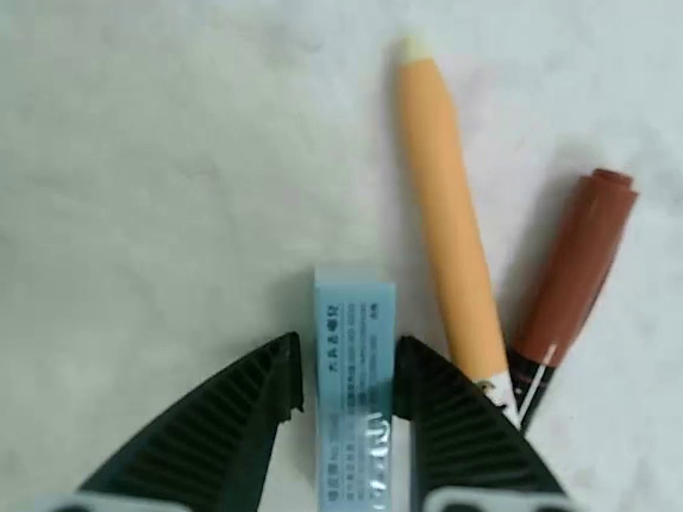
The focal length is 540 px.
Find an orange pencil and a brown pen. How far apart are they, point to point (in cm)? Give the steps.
Orange pencil: at (447, 214), depth: about 12.4 cm
Brown pen: at (570, 275), depth: about 12.9 cm
Difference in the image plane: about 3.4 cm
Depth difference = 12.9 - 12.4 = 0.5 cm
Total distance = sqrt(difference in the image plane^2 + depth difference^2) = sqrt(3.4^2 + 0.5^2) = 3.4 cm
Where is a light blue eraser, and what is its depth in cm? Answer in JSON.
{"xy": [356, 430], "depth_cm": 12.2}
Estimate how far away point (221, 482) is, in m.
0.084
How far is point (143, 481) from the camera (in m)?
0.082
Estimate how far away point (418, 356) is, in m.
0.122
